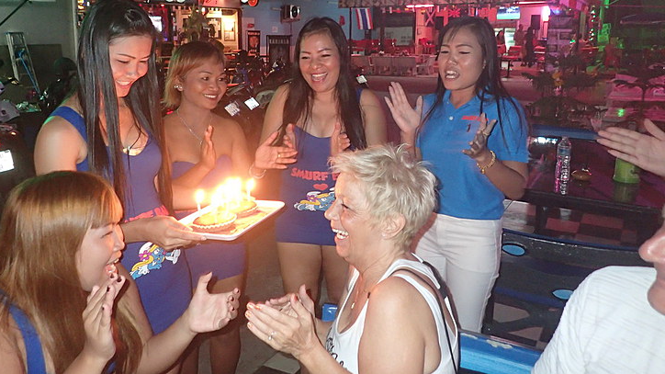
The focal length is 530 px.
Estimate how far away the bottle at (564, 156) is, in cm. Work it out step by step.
Opposite edges: (565, 136), (562, 181)
Physical size ≈ 20.4 cm
Apparent size = √((565 − 562)² + (181 − 136)²) = 45 px
Depth = focal length × physical size / apparent size = 530 × 20.4 / 45 = 240.3 cm
